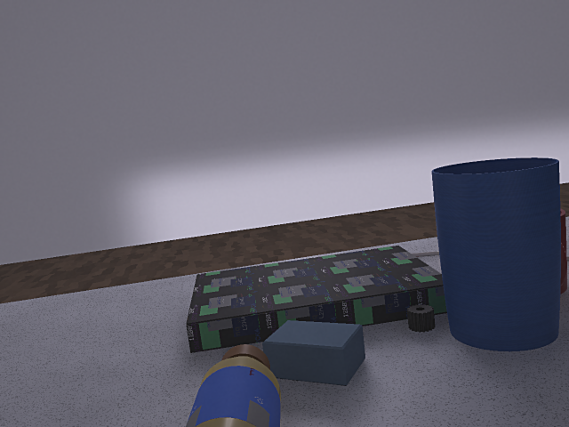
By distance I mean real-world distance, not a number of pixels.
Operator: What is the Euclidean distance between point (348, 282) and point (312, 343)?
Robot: About 5 inches.
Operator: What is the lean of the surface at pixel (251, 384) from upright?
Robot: About 61 deg.
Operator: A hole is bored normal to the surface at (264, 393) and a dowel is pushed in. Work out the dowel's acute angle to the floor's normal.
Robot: About 49 deg.
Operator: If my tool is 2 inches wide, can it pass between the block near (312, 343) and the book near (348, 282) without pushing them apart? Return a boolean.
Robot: False
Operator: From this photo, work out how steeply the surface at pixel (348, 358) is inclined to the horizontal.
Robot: About 90 deg.
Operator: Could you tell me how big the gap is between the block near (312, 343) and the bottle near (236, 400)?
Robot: About 1 inch.
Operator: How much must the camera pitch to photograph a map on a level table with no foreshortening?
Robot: About 81 deg.
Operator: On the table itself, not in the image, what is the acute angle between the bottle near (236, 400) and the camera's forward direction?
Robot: About 2 deg.
